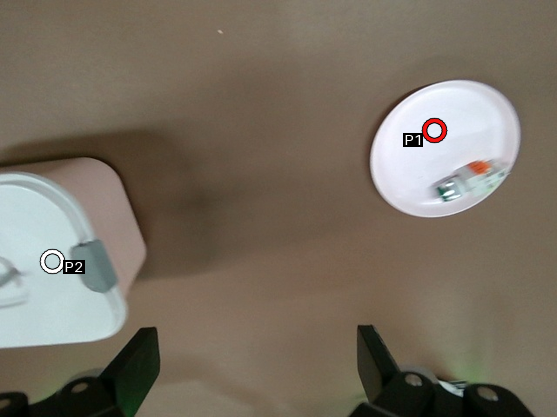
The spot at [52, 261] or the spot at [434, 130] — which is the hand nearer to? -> the spot at [52, 261]
